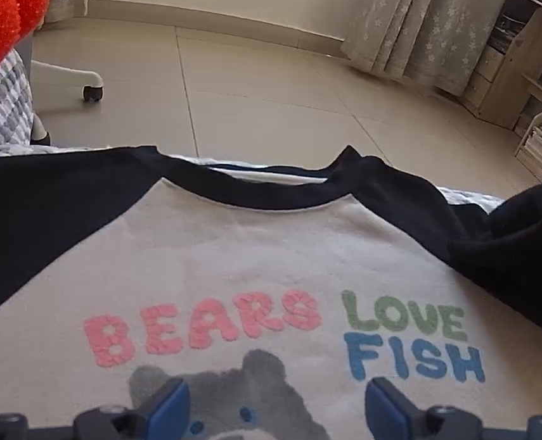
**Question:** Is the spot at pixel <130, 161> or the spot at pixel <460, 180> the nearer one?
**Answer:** the spot at pixel <130, 161>

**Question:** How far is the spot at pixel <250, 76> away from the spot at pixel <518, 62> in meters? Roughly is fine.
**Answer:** 1.4 meters

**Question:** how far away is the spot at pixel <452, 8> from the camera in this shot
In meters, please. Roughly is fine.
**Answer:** 2.0 meters

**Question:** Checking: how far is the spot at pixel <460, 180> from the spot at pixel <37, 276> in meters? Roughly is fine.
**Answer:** 1.5 meters

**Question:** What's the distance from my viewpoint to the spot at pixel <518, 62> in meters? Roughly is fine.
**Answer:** 2.1 meters

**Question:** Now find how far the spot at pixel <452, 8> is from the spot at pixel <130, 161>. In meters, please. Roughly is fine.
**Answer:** 2.1 meters

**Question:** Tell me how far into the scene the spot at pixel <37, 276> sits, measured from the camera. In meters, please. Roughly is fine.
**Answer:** 0.2 meters

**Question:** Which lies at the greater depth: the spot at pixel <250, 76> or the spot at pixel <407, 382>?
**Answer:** the spot at pixel <250, 76>

